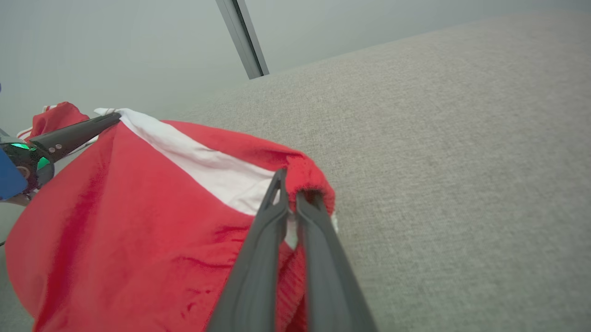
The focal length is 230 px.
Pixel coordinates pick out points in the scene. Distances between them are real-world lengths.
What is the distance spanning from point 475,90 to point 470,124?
4.9 cm

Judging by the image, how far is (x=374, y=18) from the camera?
0.541m

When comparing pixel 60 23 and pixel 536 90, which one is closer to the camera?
pixel 536 90

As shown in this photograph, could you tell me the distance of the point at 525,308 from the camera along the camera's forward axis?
8.8 cm

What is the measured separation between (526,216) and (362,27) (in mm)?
580

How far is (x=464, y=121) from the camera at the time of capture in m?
0.163

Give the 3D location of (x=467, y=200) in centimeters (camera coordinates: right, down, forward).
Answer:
(9.7, 2.1, 12.4)

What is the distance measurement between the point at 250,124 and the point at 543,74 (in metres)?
0.266

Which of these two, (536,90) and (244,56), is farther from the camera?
(244,56)

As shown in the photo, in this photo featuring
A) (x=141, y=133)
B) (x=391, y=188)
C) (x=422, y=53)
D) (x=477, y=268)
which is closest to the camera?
(x=477, y=268)

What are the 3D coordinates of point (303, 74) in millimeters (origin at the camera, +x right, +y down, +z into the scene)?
(13, -120, 307)

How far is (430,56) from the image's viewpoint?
249mm

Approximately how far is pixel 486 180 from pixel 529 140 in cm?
4.7

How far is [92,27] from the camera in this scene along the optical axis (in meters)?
0.569

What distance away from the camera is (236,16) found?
0.563 m

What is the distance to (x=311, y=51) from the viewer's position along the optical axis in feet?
1.987

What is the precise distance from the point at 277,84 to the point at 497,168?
251mm

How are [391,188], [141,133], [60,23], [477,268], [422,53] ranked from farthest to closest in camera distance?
[60,23] > [422,53] > [141,133] > [391,188] > [477,268]

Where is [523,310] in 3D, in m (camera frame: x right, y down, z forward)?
(0.097, 0.062, 0.088)

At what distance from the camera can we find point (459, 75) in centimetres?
20.6

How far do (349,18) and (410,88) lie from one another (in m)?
0.441

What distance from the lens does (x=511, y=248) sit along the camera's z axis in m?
0.103

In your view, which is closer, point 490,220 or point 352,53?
point 490,220
